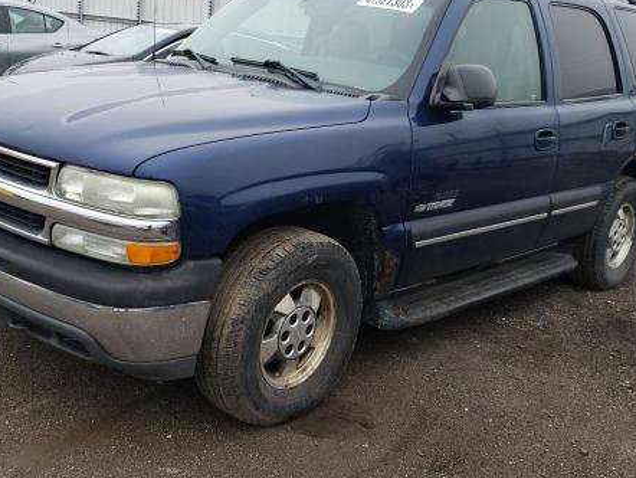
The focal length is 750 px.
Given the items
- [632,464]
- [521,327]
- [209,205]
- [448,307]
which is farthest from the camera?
[521,327]

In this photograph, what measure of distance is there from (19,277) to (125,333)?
46 cm

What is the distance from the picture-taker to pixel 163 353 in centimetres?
264

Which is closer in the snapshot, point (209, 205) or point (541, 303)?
point (209, 205)

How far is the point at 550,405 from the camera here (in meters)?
3.59

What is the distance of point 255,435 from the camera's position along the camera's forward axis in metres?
3.08

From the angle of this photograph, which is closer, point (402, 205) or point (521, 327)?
point (402, 205)

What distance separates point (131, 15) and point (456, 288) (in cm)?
1729

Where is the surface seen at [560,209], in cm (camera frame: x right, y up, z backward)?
(141, 17, -437)

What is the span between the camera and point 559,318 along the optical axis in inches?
187

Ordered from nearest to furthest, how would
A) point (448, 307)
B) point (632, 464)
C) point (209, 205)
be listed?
point (209, 205), point (632, 464), point (448, 307)

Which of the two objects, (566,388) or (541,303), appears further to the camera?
(541,303)

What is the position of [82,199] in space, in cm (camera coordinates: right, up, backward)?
(-81, 14, -256)

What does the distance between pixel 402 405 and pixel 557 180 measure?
5.51 feet

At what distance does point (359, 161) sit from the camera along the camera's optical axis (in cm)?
306

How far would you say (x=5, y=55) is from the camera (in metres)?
11.3

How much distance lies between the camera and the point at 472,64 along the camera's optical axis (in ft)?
12.0

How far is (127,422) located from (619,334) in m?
3.02

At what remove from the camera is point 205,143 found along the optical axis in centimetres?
263

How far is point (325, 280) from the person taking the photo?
121 inches

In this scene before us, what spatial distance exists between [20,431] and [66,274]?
0.81 m

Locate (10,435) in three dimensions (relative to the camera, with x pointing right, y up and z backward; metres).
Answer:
(-1.20, -0.77, -2.91)

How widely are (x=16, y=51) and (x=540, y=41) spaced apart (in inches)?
372
